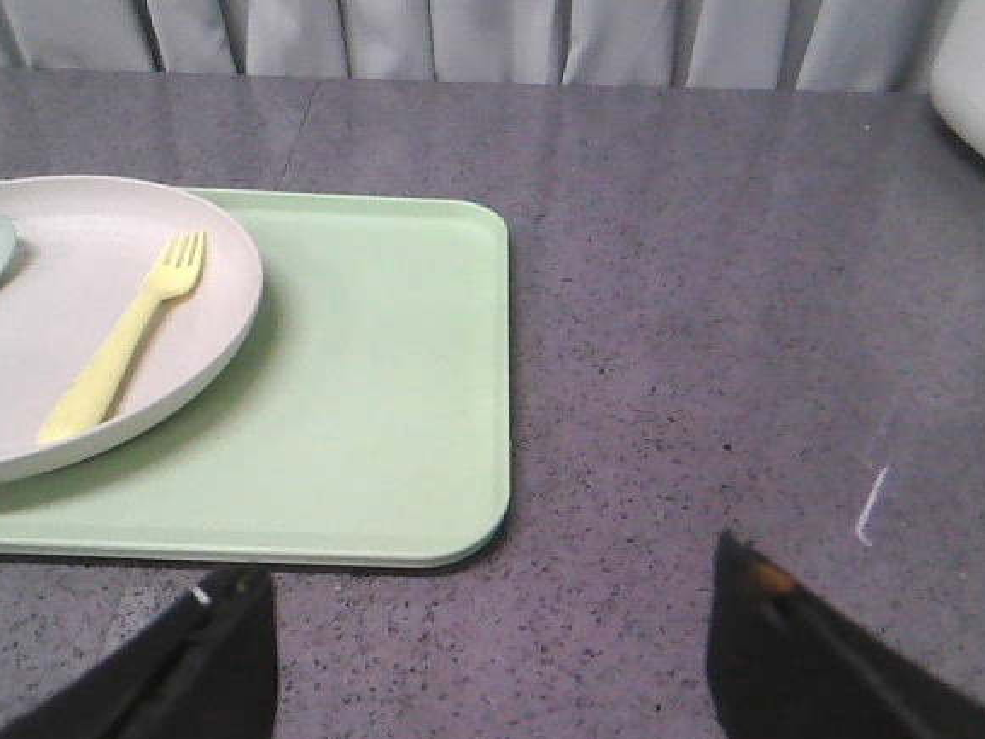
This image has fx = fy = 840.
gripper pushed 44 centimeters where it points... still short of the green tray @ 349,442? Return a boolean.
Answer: false
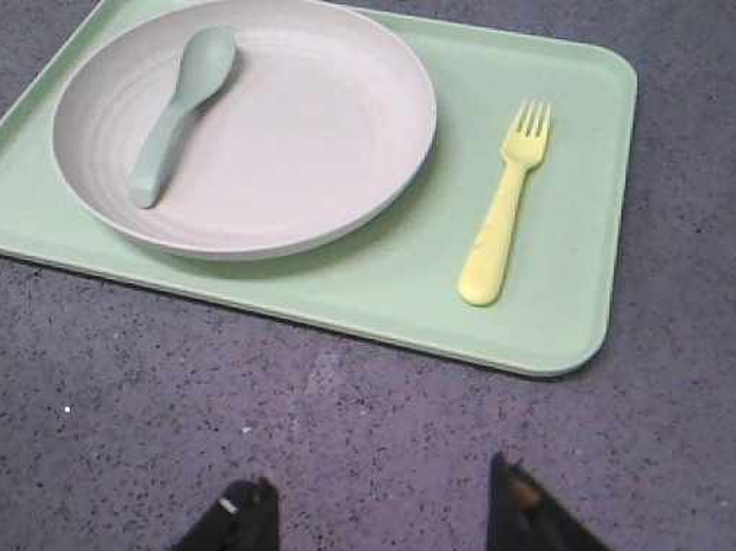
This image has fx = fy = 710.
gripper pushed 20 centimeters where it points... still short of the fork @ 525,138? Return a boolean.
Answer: true
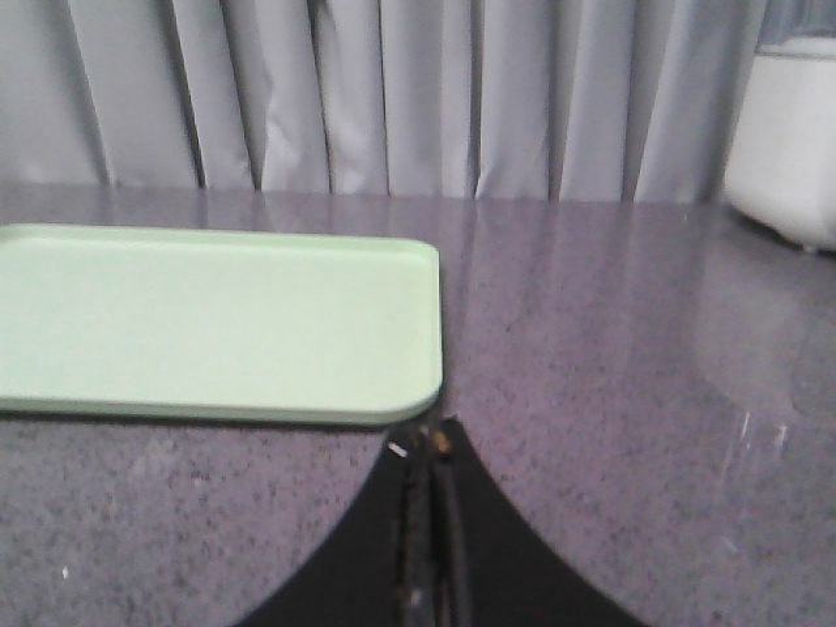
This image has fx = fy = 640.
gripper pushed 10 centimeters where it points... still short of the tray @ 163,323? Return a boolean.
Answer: true
